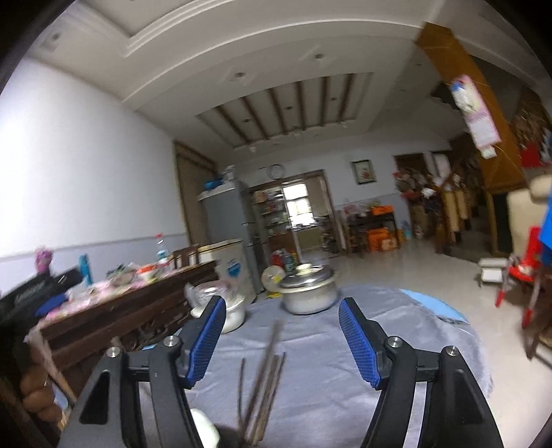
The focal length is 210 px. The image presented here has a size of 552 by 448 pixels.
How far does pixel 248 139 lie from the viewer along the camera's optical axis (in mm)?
3793

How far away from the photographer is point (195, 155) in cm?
332.1

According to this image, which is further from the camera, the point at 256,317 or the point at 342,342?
the point at 256,317

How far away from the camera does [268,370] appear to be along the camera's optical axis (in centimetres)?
37.7

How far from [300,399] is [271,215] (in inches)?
189.66

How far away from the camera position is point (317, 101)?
9.509ft

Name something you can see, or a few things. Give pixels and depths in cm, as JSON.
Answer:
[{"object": "grey tablecloth", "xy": [397, 309], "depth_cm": 47.0}]

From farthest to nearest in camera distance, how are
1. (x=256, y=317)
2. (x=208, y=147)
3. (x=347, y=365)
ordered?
(x=208, y=147) > (x=256, y=317) > (x=347, y=365)

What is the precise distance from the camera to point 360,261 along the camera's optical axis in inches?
140.13

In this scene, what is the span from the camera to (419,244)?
3485 millimetres

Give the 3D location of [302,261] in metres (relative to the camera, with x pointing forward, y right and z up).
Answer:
(4.837, 0.528, -0.425)

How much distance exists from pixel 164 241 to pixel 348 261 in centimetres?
307.3

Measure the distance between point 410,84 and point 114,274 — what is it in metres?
4.684

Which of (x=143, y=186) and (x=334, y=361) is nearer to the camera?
(x=334, y=361)

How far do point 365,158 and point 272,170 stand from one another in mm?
2243

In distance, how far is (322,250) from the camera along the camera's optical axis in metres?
5.206

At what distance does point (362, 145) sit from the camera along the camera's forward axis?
439.9 cm

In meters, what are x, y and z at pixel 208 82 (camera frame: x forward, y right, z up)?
(1.797, -0.812, 1.833)
